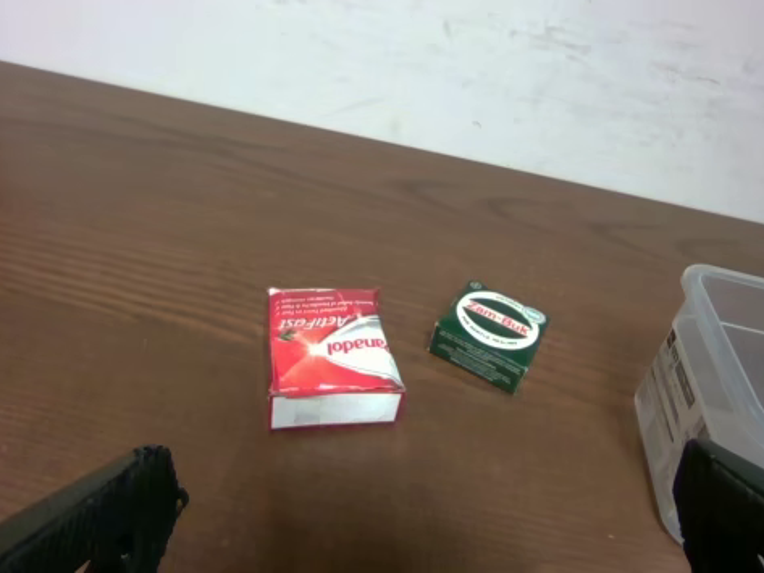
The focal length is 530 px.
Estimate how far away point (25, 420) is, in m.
0.256
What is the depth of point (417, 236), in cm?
45.6
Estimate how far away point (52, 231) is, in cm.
37.4
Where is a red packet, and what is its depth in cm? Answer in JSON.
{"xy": [336, 386], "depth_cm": 26.7}
